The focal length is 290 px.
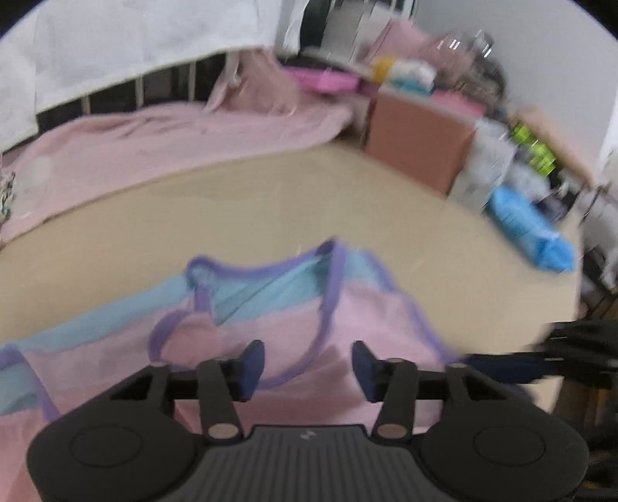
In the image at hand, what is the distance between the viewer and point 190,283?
0.19m

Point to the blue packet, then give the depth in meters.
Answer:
(529, 232), 0.315 meters

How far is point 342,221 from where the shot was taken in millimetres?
312

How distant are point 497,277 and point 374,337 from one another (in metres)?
0.20

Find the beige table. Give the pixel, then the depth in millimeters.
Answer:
(270,209), 311 millimeters

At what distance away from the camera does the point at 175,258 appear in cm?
23.5

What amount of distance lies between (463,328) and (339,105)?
0.51 m

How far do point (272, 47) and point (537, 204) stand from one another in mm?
672

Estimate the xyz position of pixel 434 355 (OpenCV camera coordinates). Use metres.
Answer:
(0.090, 0.055, 0.186)

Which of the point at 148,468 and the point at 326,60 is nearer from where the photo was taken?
the point at 148,468

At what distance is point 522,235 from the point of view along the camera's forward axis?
12.95 inches

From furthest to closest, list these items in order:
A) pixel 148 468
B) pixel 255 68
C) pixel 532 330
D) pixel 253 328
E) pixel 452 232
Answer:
pixel 255 68, pixel 452 232, pixel 532 330, pixel 253 328, pixel 148 468

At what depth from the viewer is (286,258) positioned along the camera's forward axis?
0.25 m

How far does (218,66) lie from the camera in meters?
0.53

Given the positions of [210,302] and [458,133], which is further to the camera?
[458,133]

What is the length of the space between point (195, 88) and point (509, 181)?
28.54 inches

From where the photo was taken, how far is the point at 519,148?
1.453ft

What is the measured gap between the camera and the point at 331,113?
1.678ft

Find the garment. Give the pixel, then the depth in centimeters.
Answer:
(270, 309), 19.3 centimeters

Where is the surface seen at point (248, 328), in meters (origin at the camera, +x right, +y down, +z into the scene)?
(-0.039, 0.031, 0.179)
